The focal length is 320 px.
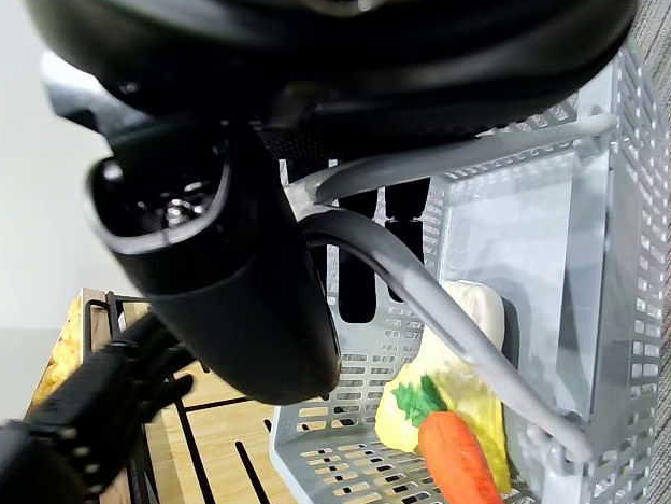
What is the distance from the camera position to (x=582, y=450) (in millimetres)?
137

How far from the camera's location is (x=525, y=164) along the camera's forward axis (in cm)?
35.3

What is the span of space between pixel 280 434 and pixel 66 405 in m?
0.21

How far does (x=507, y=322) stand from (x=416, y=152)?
1.020 feet

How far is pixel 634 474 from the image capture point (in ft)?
0.69

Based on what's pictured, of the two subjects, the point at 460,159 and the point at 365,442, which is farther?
the point at 365,442

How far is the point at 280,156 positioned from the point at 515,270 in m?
0.33

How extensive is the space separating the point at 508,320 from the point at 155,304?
35.2cm

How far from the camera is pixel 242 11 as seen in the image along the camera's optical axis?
0.132 feet

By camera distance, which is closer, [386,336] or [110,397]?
[110,397]

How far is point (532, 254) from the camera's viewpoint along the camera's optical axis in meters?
0.33

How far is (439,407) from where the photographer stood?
12.06 inches

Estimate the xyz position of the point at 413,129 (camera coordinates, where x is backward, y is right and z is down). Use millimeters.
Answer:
(-62, 15, -23)

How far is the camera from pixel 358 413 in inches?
14.33

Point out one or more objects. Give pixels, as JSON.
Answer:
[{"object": "yellow vegetable", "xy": [467, 400]}]

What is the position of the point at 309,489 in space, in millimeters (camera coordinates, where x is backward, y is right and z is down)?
(-267, -22, 201)

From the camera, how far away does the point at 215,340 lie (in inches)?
2.56

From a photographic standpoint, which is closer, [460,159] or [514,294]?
[460,159]
